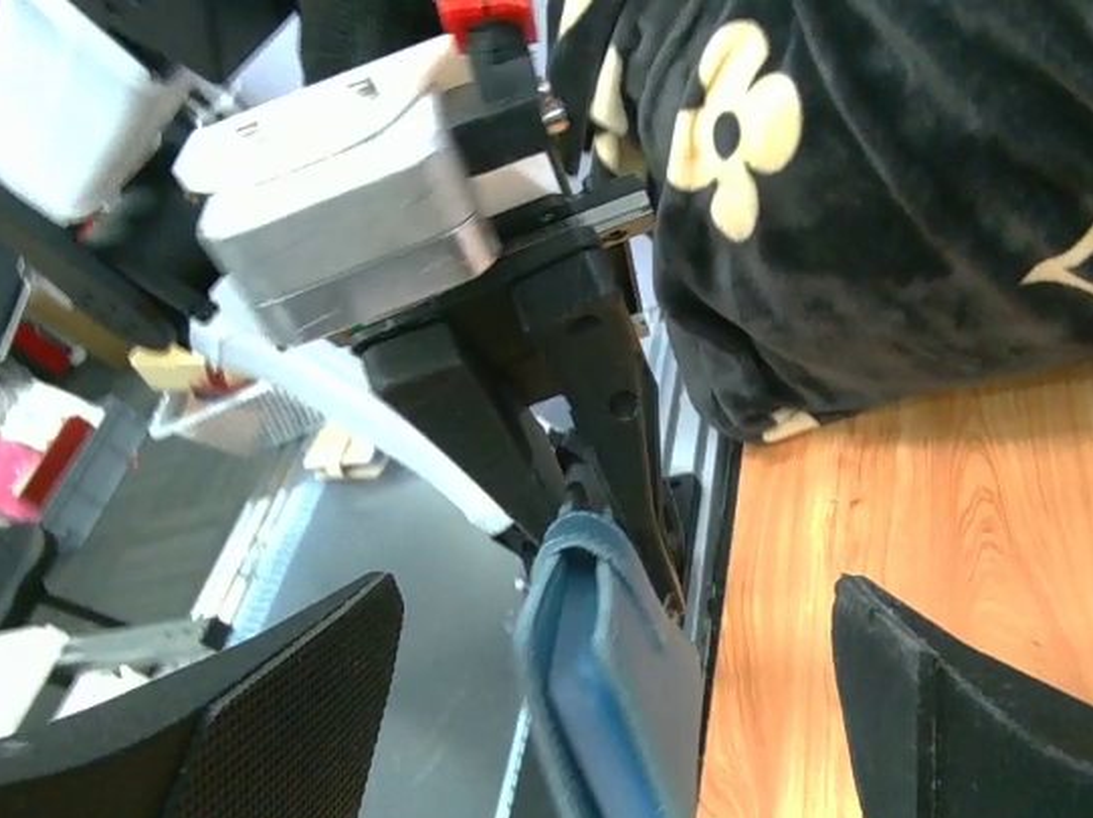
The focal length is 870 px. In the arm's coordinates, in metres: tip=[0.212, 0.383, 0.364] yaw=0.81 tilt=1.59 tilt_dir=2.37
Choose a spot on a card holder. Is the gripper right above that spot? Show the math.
Card holder: pixel (611, 730)
Going straight down, the gripper lands: below the picture
Error right in the picture ~ -0.018 m
Error up in the picture ~ -0.006 m, ignoring height (the point only appears above the landing spot because of the viewpoint)
Picture right, in the arm's axes = (cos(yaw), sin(yaw)) = (cos(0.81), sin(0.81)) = (0.689, 0.724)
Picture up, in the arm's axes = (-sin(yaw), cos(yaw)) = (-0.724, 0.689)
Move = error right * picture right + error up * picture up = -0.018 * (0.689, 0.724) + (-0.006) * (-0.724, 0.689) = (-0.008, -0.017) m
New position = tip + move = (0.212, 0.383) + (-0.008, -0.017) = (0.204, 0.366) m
Length of the move = sqrt((-0.008)**2 + (-0.017)**2) = 0.019 m
Lined up (within 0.02 m)? 0.019 < 0.02, so yes
